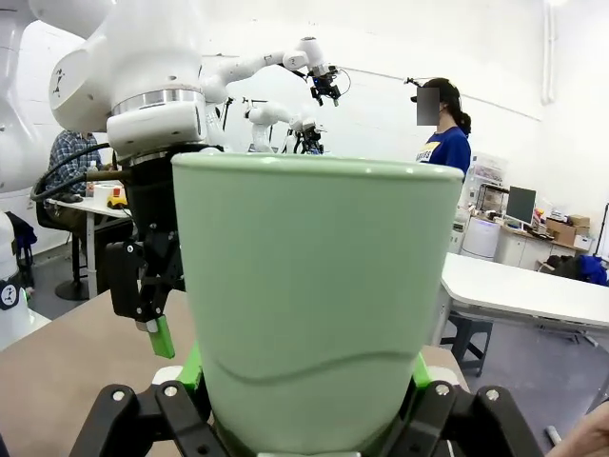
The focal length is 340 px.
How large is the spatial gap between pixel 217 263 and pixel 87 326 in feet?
1.54

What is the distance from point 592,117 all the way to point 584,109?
0.19 m

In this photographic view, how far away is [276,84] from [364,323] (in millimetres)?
4821

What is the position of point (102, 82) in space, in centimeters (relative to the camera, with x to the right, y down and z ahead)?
(-17.9, -13.6, 24.4)

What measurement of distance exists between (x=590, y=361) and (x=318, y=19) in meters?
5.45

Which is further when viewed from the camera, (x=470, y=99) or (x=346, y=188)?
(x=470, y=99)

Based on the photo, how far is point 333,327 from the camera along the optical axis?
7.0 centimetres

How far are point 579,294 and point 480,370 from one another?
1217 mm

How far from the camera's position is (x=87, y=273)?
231.4 cm

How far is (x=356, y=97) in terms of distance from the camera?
4.60 metres

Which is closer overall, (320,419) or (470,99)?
(320,419)

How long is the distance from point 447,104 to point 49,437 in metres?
1.88

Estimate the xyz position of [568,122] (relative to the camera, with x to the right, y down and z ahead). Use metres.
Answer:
(3.677, -1.608, 3.623)

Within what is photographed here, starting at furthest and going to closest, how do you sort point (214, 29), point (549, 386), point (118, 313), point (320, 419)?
point (214, 29)
point (549, 386)
point (118, 313)
point (320, 419)

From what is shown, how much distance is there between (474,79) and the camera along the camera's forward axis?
428.4 centimetres

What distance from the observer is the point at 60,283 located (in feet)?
7.30

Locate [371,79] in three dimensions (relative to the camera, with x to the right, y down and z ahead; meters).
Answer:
(0.940, -2.256, 4.523)

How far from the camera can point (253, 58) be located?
4.703 ft

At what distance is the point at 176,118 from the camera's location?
21.2 centimetres

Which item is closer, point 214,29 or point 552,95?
point 552,95

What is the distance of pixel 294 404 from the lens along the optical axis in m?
0.08

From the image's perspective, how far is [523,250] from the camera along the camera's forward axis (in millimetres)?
3277

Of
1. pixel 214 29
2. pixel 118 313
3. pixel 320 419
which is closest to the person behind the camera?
pixel 320 419
